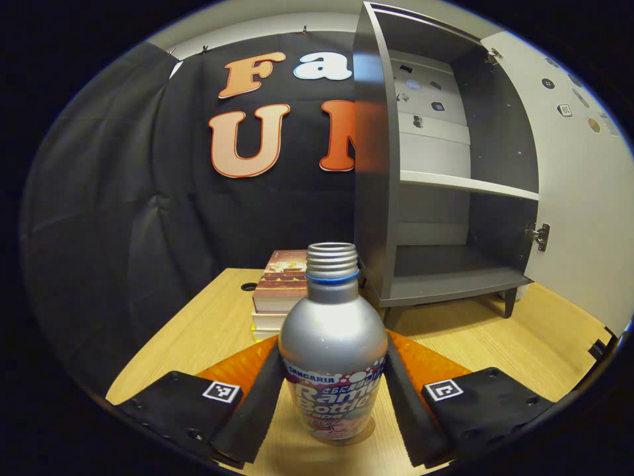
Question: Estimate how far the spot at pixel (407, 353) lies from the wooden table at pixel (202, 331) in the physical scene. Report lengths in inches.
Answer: My estimate is 17.3in.

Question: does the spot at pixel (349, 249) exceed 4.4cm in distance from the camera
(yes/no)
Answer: yes

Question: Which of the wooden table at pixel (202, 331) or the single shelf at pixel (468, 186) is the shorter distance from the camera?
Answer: The closer one is the single shelf.

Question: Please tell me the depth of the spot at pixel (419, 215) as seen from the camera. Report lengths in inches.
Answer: About 21.2in.

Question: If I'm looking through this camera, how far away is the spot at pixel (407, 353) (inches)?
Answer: 3.9in, roughly.

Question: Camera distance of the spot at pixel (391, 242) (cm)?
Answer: That's 27.1cm.

